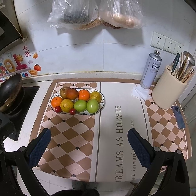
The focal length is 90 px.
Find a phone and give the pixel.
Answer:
(178, 117)

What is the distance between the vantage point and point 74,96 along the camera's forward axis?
412 millimetres

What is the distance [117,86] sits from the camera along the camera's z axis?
0.550m

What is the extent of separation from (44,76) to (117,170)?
0.697m

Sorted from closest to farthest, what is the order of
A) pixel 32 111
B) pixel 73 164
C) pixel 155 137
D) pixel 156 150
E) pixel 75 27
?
1. pixel 156 150
2. pixel 73 164
3. pixel 75 27
4. pixel 155 137
5. pixel 32 111

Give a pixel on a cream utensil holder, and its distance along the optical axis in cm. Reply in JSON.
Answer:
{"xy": [167, 90], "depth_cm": 36.6}

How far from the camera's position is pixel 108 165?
28.9cm

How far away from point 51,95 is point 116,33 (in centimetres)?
50.3

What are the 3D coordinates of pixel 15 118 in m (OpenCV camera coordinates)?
(-0.507, 0.123, 0.392)

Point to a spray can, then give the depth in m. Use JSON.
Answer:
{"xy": [150, 69], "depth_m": 0.437}

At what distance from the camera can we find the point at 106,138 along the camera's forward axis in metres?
0.362

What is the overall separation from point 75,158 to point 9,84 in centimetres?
67.7

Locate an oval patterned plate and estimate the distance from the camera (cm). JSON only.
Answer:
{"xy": [102, 104], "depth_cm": 44.1}

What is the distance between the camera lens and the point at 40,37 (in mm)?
359

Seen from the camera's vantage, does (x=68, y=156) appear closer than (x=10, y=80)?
Yes

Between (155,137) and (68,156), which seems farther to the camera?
(155,137)

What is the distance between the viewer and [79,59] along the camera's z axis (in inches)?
19.80

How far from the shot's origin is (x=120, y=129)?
38.5cm

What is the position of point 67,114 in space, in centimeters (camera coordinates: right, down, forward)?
(-15.1, 8.0, 43.3)

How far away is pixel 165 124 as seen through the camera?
38.4cm

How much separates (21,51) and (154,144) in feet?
3.013

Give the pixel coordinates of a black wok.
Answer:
(6, 93)
